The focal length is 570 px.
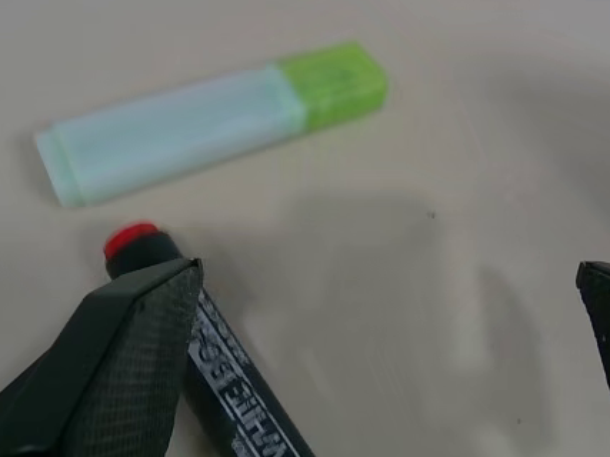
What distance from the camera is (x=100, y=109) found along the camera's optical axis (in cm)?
18.9

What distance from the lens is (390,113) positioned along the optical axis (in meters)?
0.208

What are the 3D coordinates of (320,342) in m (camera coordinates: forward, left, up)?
(0.158, -0.005, -0.032)

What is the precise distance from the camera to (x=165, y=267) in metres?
0.098

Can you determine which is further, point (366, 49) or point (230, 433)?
point (366, 49)

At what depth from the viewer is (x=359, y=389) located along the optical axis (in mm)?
153

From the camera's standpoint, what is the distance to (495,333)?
0.167 metres

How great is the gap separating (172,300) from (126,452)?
25 mm

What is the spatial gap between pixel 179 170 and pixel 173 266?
0.085 metres

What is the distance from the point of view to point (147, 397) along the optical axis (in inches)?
3.11

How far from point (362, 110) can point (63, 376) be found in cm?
16.0

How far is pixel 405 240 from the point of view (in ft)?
0.590

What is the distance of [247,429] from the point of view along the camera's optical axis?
13.2 centimetres

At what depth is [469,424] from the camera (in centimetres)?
15.1

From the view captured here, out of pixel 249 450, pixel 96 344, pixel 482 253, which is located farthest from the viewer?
pixel 482 253

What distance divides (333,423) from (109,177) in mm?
94

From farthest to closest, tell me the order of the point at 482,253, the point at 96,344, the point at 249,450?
the point at 482,253, the point at 249,450, the point at 96,344

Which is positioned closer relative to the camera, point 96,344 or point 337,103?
point 96,344

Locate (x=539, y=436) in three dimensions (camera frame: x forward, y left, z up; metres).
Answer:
(0.150, -0.064, -0.057)

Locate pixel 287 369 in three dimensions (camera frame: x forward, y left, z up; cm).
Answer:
(15.3, 0.4, -3.8)

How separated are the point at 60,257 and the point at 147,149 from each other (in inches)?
1.56

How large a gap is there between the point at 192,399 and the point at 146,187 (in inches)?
2.71

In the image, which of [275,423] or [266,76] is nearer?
[275,423]
